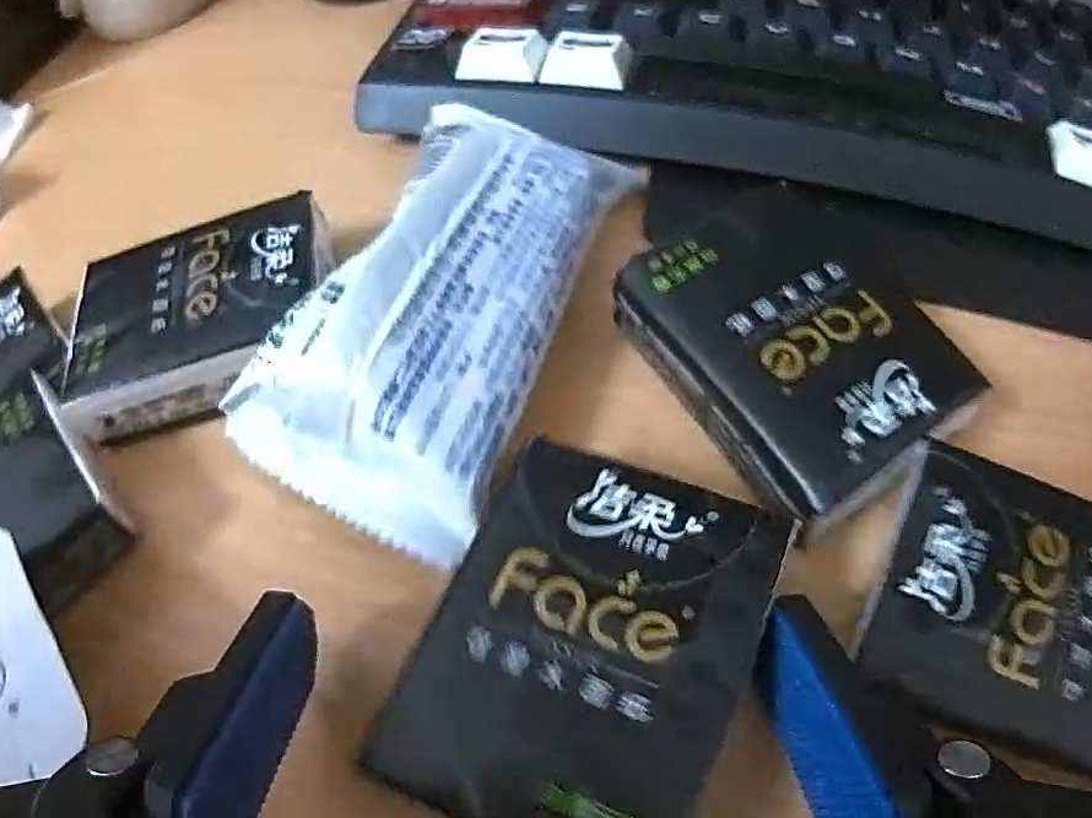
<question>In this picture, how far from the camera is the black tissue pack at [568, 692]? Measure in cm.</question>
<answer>Looks like 10.2 cm.</answer>
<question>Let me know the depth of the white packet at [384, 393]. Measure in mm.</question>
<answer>130 mm.</answer>
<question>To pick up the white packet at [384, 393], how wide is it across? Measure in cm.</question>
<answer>Best guess: 4.3 cm.</answer>
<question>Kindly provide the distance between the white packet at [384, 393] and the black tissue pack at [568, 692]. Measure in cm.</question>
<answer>About 6.0 cm.</answer>
